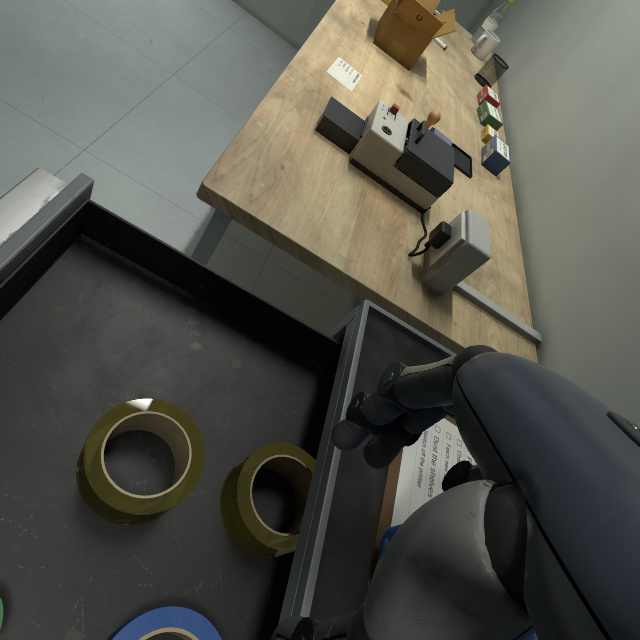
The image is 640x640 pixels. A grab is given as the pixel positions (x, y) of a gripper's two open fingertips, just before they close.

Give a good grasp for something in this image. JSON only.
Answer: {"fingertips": [[85, 421], [119, 446]]}

